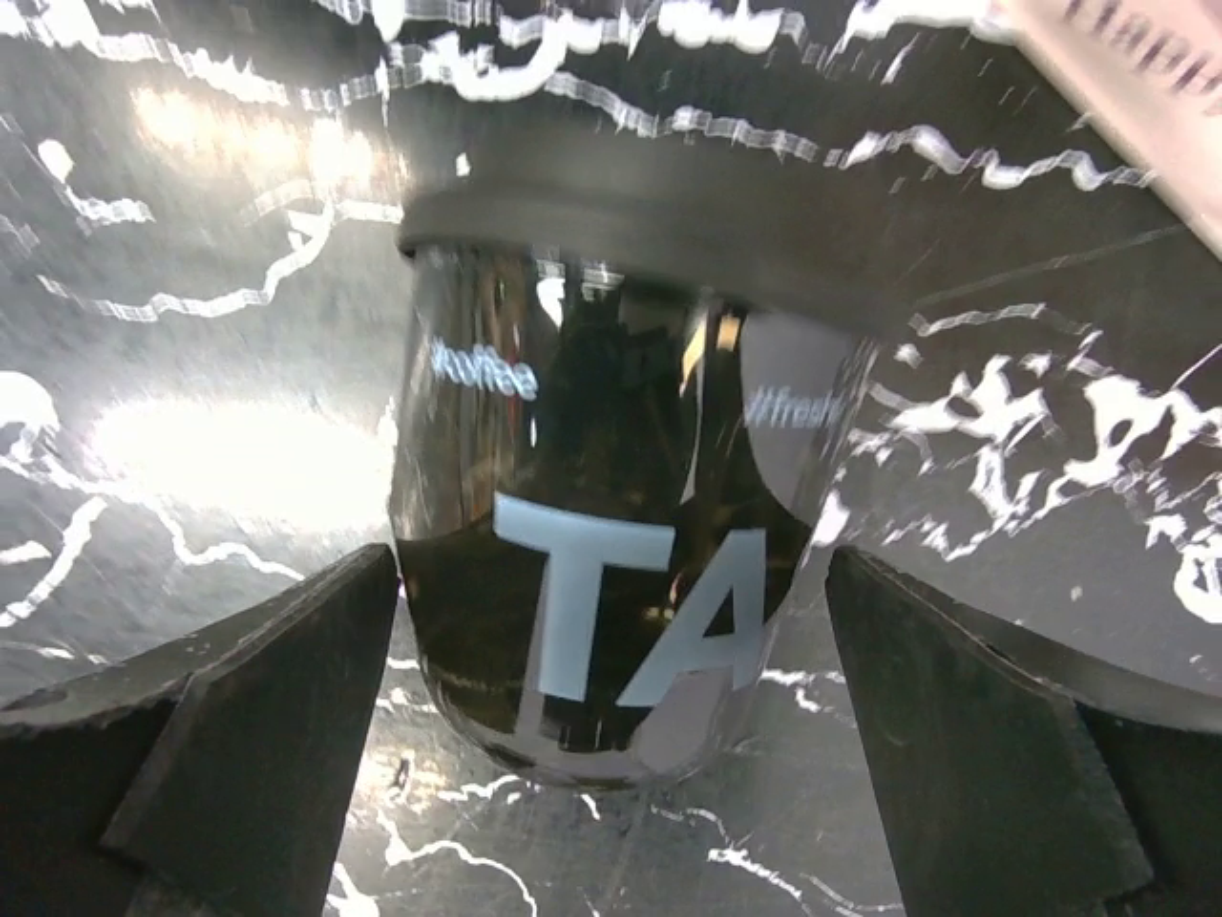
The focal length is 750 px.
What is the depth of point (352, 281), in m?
0.18
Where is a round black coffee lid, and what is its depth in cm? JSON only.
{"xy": [736, 220], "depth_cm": 18.2}
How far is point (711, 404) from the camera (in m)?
0.10
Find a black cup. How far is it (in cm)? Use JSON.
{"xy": [621, 440], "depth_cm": 10.2}
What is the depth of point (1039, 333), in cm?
18.9
